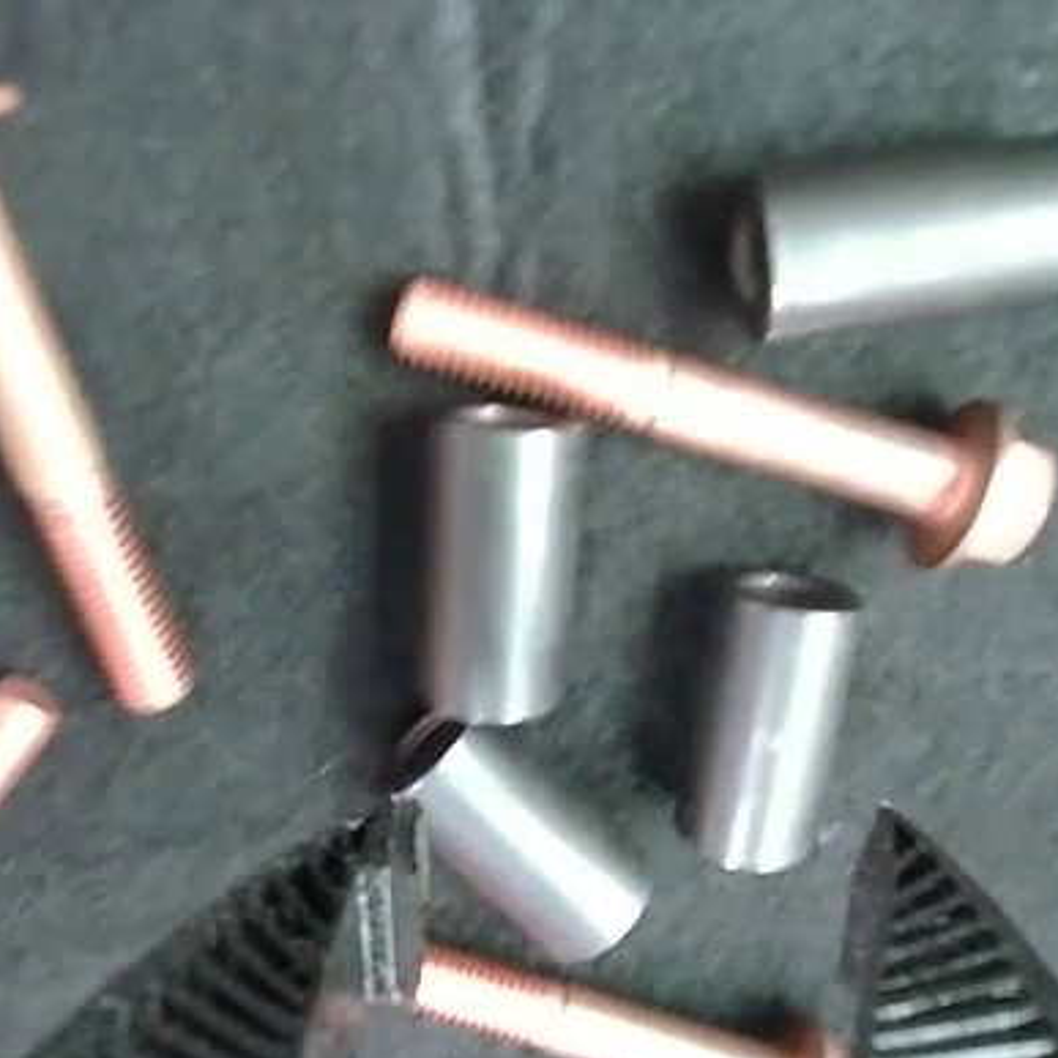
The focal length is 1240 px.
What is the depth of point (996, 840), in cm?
20.5
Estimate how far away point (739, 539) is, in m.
0.179
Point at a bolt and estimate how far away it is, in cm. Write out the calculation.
Pixel: (974, 490)
Opposite edges: (419, 365), (1047, 502)
Apparent size = √((1047 − 419)² + (502 − 365)²) = 643 px
Real size ≈ 8.6 cm
Depth = focal length × real size ÷ apparent size = 1240 × 8.6 ÷ 643 = 16.6 cm
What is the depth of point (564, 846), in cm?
17.8
